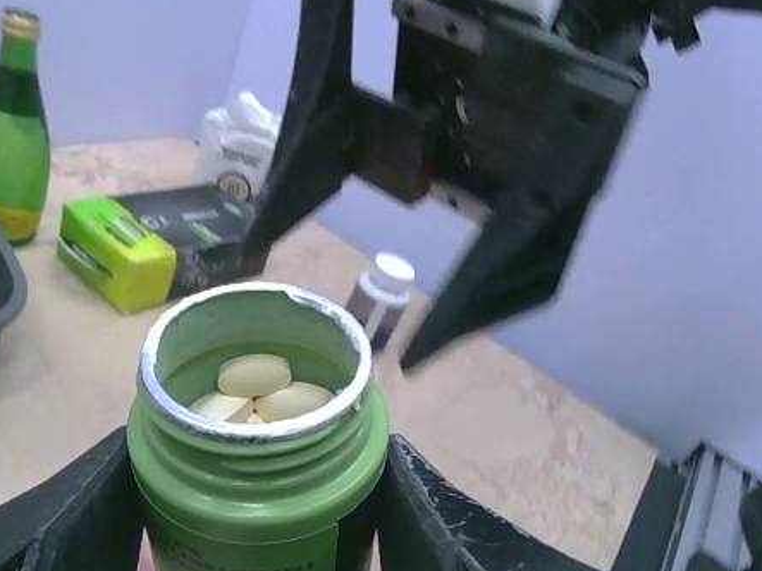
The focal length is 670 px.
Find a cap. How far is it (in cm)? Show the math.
Location: (393, 274)
Endpoints: (374, 264), (412, 283)
Span in the image = √((412 − 374)² + (283 − 264)²) = 42 px
True span ≈ 3.8 cm
Distance = focal length × true span ÷ span in the image = 670 × 3.8 ÷ 42 = 60.6 cm
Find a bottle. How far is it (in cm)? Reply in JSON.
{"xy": [6, 150], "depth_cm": 52.7}
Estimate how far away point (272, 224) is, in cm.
30.6
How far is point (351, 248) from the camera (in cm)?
82.0
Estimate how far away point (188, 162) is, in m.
0.855
